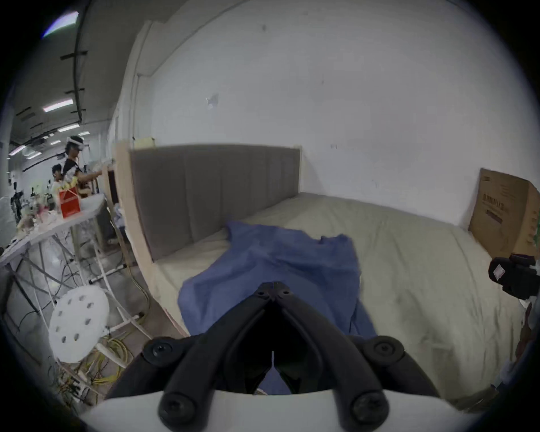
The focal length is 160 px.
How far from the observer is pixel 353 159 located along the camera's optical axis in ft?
3.427

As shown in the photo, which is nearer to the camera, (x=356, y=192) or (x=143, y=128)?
(x=356, y=192)

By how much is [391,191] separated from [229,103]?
5.708 ft

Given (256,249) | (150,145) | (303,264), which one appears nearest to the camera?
(303,264)

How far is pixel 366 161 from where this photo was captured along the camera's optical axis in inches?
39.25

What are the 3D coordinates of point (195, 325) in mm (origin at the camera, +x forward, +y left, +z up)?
(269, 158, -230)

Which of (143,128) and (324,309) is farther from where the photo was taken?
(143,128)

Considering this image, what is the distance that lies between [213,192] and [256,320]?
1.885ft

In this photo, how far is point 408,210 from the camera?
0.908 meters

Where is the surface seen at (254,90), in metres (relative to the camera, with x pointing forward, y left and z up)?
(1.249, 0.148, 1.198)

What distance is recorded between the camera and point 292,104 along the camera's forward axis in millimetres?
1136

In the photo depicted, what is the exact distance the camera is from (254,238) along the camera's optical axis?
0.546m

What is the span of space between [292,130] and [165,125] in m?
2.523

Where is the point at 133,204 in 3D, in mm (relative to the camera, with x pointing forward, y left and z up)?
(345, 376, 33)

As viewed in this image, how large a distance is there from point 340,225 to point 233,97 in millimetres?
1627

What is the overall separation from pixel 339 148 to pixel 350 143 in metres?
0.093

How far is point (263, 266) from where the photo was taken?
426mm

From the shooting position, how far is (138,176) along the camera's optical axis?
1.121ft

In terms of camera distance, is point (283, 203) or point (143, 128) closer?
point (283, 203)

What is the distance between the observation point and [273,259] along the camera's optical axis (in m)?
0.442

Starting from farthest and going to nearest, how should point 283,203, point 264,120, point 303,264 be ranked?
point 264,120, point 283,203, point 303,264

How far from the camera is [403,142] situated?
798mm

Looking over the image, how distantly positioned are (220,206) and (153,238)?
28.9 cm
